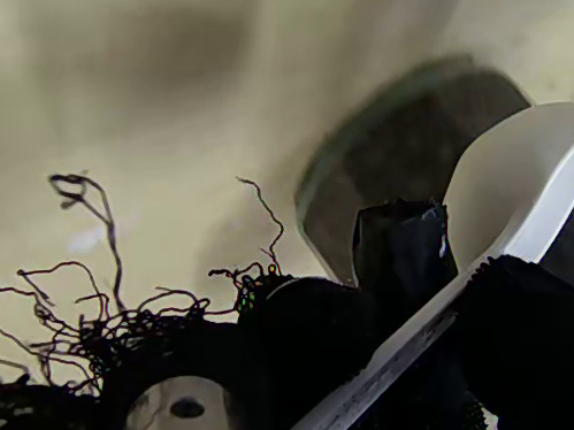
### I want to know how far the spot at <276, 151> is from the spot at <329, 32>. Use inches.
Approximately 2.2 inches.

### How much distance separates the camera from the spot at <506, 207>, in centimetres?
About 12.2 centimetres from the camera.

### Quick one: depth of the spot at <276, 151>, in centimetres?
Approximately 24.9 centimetres.

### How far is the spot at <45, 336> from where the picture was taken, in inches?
That's 10.6 inches.

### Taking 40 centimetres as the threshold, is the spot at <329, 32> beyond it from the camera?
No

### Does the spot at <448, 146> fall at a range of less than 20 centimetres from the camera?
No

